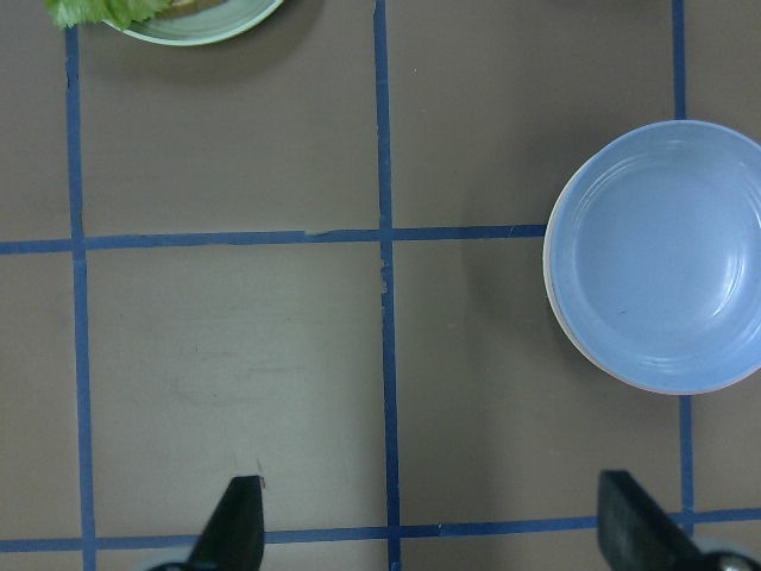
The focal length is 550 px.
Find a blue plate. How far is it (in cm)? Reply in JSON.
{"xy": [659, 256], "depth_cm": 44.4}
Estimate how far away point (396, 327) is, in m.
0.445
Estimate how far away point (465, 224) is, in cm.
44.6
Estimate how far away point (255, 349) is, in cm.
44.2
